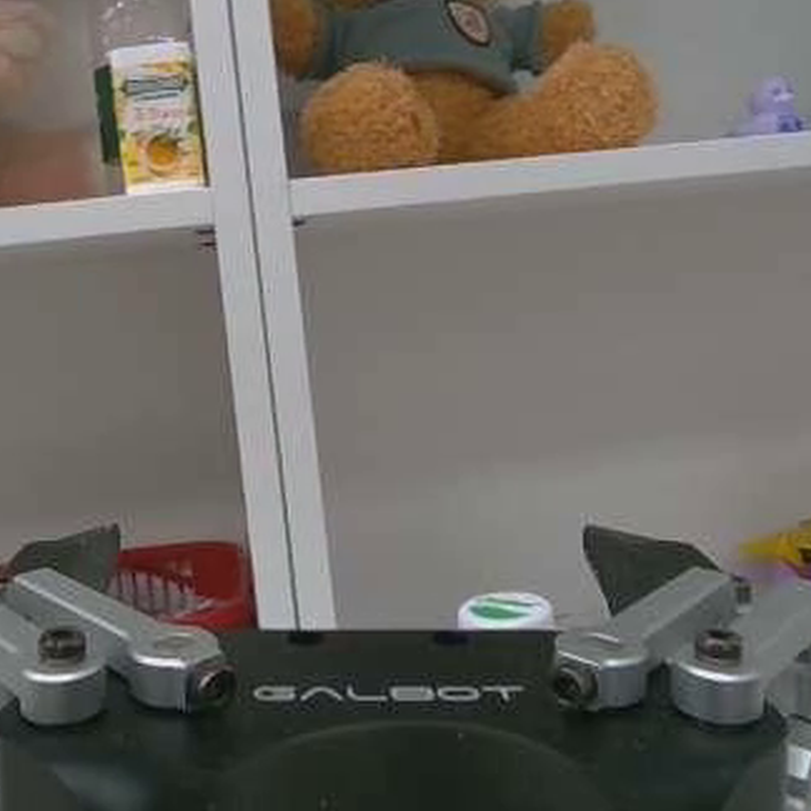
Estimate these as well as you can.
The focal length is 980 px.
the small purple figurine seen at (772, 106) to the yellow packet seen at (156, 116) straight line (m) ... 0.37
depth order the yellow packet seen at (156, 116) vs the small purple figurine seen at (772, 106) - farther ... small purple figurine
